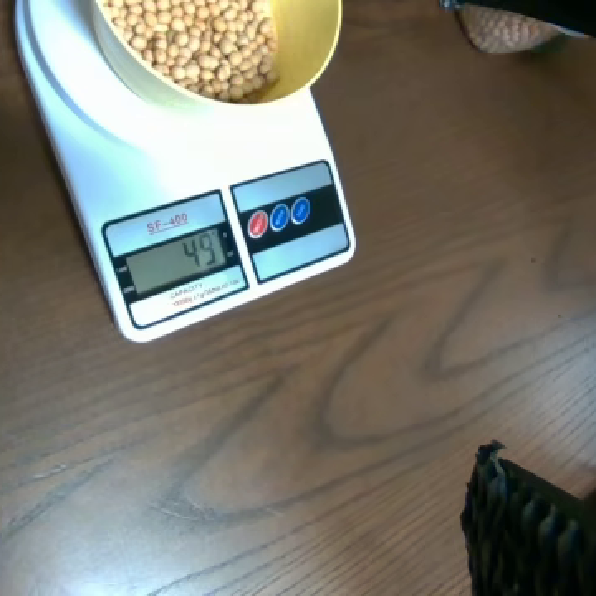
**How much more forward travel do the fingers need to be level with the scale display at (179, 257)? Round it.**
19 centimetres

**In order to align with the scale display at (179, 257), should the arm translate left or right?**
left

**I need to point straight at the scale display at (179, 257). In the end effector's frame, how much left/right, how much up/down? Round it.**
left 2 centimetres and down 3 centimetres

